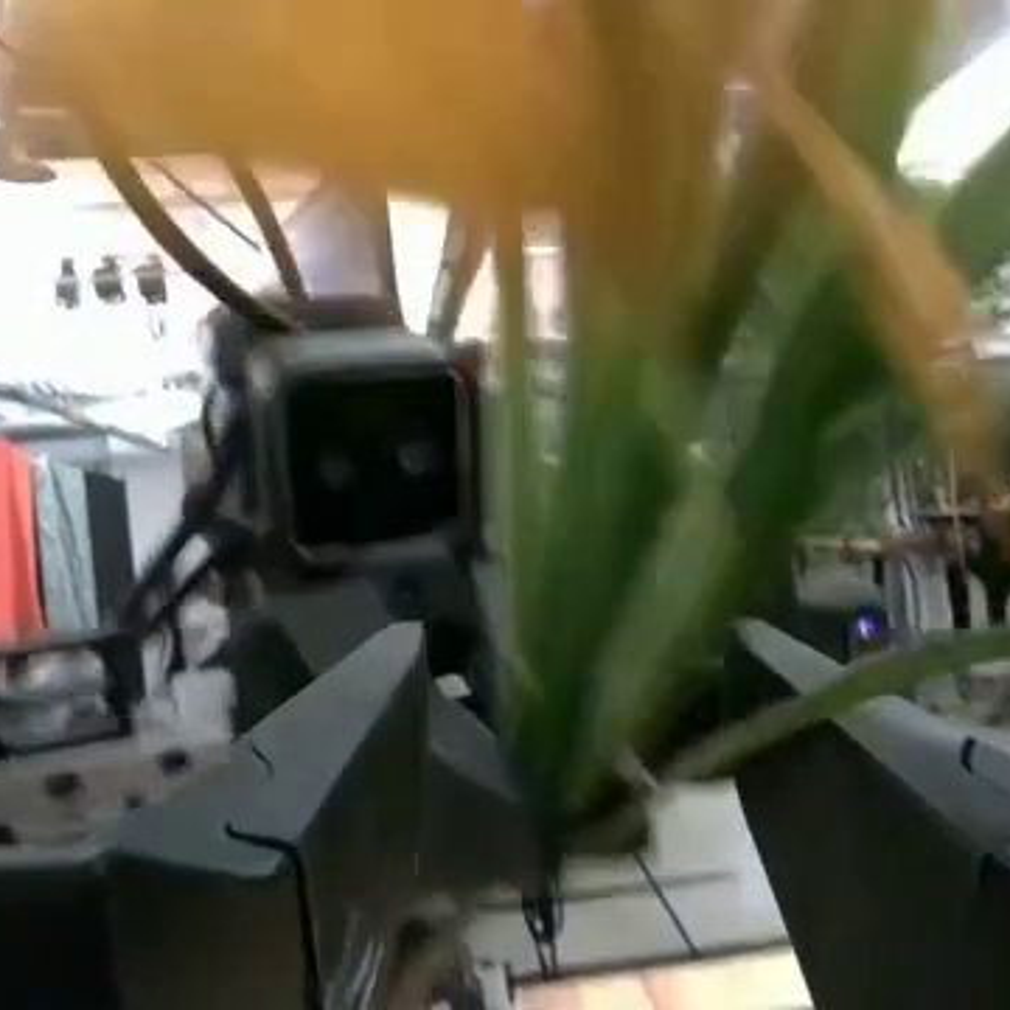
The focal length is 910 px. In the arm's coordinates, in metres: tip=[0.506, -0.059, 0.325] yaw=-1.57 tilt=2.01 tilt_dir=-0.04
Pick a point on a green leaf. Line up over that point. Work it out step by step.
Green leaf: at (873, 685)
Where the gripper would land: (580, 700)
Error right in the image: about 0.025 m
Error up in the image: about -0.027 m
Image right, in the arm's axes = (cos(yaw), sin(yaw)) = (cos(-1.57), sin(-1.57)) = (0.001, -1.000)
Image up, in the arm's axes = (-sin(yaw), cos(yaw)) = (1.000, 0.001)
Move = error right * image right + error up * image up = 0.025 * (0.001, -1.000) + (-0.027) * (1.000, 0.001) = (-0.027, -0.025) m
Goal = tip + move = (0.506, -0.059) + (-0.027, -0.025) = (0.479, -0.084) m
Distance to move = sqrt((-0.027)^2 + (-0.025)^2) = 0.037 m
Lined up to begin with (within 0.02 m)? 0.037 >= 0.02, so no
